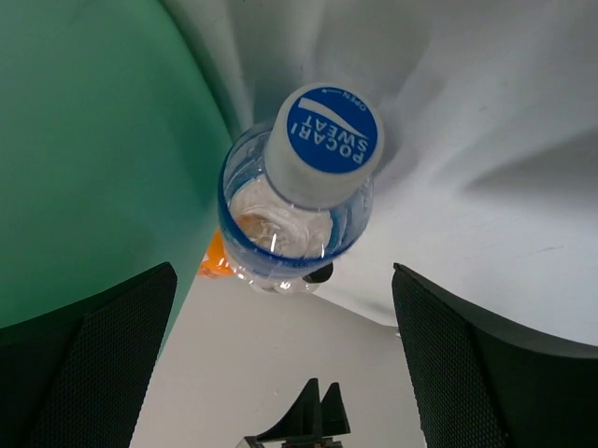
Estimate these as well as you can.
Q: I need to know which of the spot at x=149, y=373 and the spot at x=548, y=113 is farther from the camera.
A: The spot at x=149, y=373
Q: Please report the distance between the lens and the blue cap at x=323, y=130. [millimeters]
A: 96 millimeters
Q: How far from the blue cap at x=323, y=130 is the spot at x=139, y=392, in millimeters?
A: 99 millimeters
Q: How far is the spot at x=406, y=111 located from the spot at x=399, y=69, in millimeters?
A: 19 millimeters
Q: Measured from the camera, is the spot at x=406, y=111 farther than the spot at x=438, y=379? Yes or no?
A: Yes
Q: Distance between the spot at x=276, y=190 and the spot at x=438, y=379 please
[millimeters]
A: 71 millimeters
